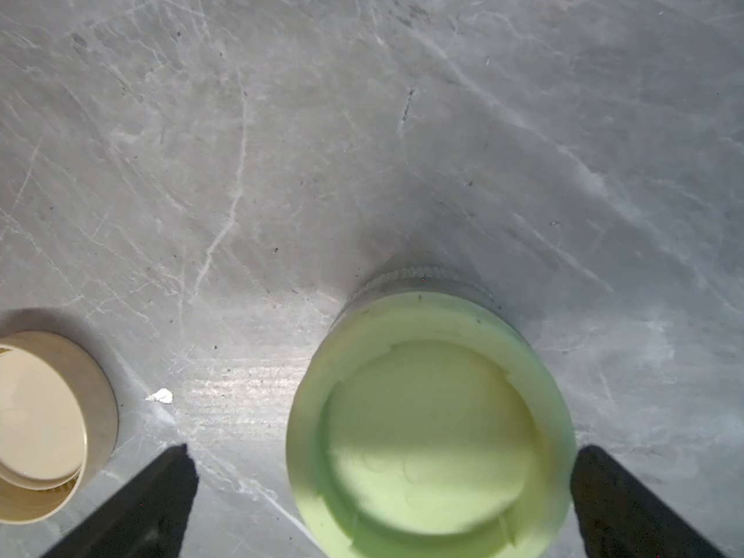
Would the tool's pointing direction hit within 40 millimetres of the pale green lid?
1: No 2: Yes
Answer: 2: Yes
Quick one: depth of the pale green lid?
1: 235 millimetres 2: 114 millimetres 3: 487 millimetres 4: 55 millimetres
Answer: 2: 114 millimetres
